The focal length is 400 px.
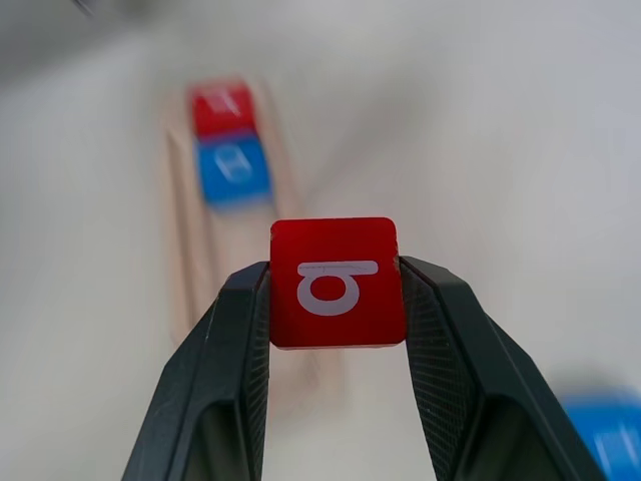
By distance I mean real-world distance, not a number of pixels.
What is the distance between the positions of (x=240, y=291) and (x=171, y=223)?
13.8 cm

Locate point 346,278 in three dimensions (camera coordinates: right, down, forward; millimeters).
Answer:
(8, 9, 96)

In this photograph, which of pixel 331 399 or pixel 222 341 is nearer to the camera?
pixel 222 341

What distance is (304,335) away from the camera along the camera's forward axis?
90mm

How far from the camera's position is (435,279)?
8.0 centimetres

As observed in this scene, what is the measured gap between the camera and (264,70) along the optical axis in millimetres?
243

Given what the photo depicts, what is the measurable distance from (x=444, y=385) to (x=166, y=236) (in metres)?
0.167

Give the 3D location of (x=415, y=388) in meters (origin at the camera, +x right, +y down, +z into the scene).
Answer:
(0.023, 0.034, 0.091)

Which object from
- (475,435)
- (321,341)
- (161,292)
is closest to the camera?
(475,435)

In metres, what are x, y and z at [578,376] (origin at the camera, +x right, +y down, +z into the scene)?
(0.109, 0.056, 0.160)

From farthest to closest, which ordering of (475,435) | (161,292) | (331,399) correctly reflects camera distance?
(161,292), (331,399), (475,435)

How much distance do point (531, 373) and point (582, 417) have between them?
0.405 ft

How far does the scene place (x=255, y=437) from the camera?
6.9 centimetres

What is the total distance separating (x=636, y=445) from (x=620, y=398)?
17mm

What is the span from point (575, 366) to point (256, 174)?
169mm

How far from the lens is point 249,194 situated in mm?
204

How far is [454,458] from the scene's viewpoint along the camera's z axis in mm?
65

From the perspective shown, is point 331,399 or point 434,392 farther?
point 331,399

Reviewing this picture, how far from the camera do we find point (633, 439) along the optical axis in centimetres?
14.7

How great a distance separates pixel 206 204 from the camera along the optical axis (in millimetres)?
207

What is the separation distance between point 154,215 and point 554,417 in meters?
0.194

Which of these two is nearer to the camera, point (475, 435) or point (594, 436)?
point (475, 435)

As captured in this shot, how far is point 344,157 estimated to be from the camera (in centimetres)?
21.6
